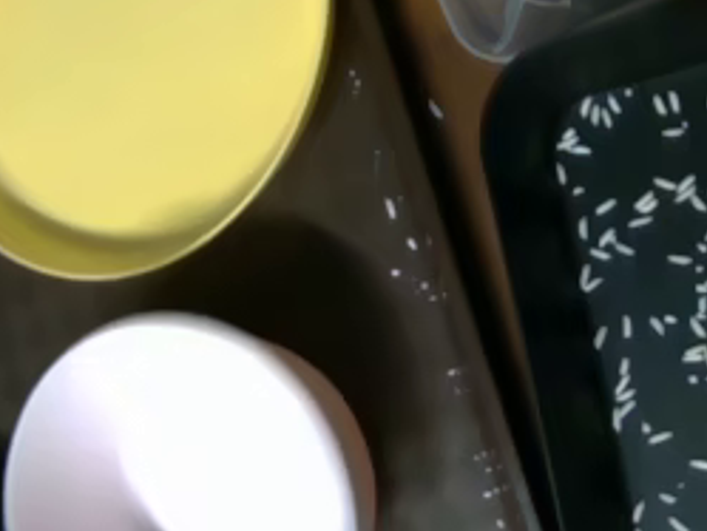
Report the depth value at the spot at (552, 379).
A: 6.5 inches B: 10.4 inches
B
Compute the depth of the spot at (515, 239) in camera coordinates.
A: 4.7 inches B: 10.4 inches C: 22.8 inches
B
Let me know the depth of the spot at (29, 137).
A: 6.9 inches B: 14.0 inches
B
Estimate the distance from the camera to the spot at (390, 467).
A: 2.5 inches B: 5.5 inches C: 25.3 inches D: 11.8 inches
D
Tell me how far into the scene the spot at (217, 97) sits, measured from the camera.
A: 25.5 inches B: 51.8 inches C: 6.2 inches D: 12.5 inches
D
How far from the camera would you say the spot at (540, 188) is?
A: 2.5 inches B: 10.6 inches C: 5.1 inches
B
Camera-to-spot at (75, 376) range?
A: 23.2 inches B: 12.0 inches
B
